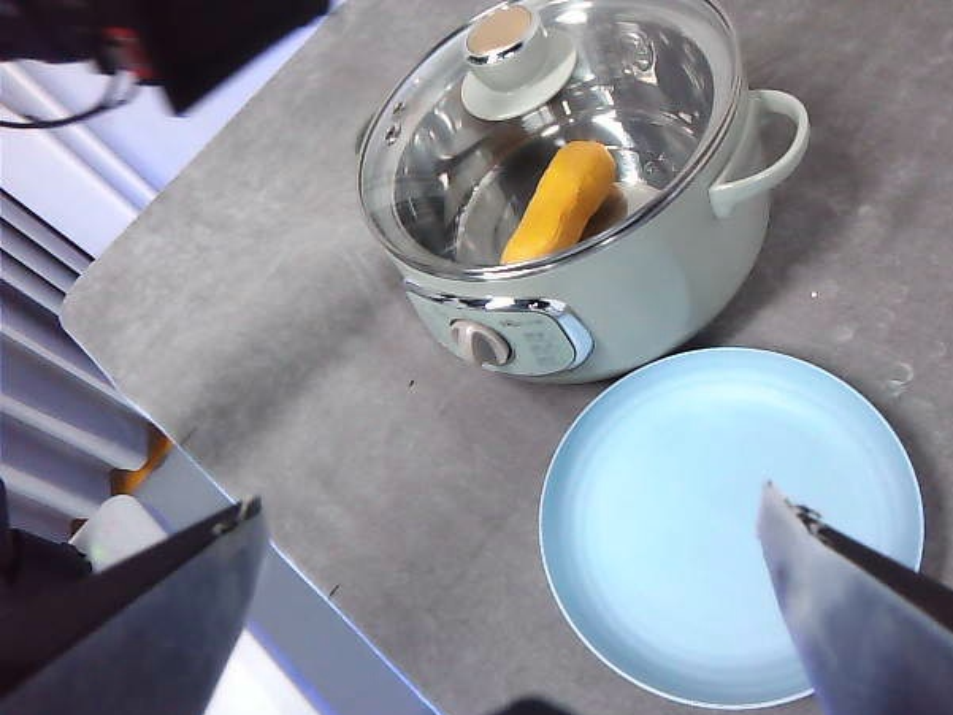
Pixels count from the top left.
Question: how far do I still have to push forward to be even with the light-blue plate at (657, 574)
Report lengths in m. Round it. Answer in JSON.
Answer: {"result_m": 0.22}

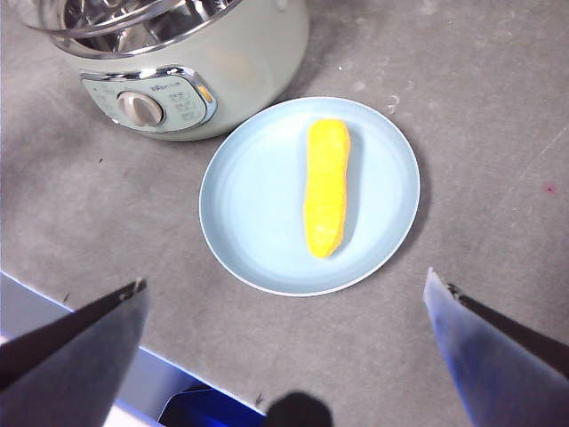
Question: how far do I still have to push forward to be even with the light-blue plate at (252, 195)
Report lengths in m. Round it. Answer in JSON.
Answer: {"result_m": 0.25}

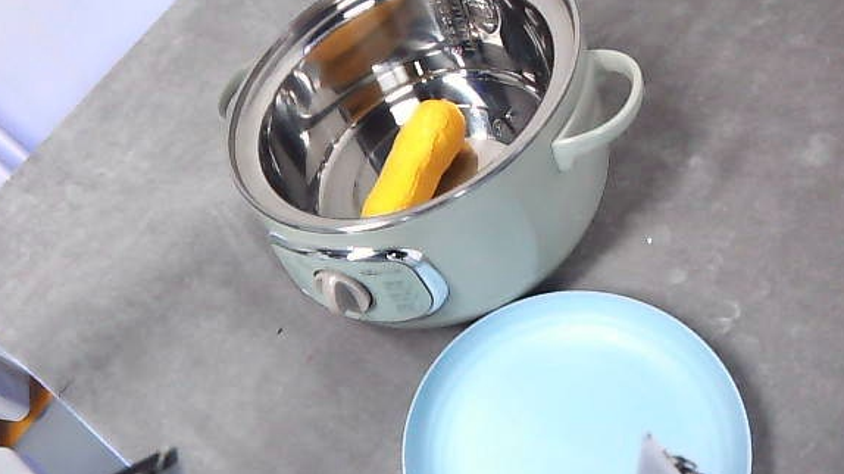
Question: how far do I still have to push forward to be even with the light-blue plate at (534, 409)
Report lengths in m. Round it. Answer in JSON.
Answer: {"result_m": 0.26}

